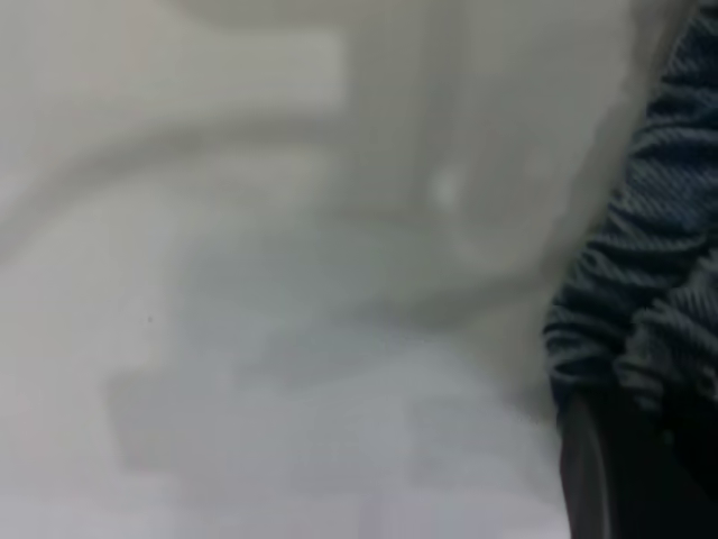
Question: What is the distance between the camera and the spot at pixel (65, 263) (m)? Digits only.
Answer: 0.133

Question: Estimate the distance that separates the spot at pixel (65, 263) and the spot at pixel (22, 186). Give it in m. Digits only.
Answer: 0.016

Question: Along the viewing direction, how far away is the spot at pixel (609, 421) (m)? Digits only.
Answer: 0.107

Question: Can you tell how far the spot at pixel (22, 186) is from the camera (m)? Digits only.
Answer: 0.128

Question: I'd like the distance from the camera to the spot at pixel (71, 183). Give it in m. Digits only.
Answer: 0.128

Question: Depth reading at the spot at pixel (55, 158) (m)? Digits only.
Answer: 0.127

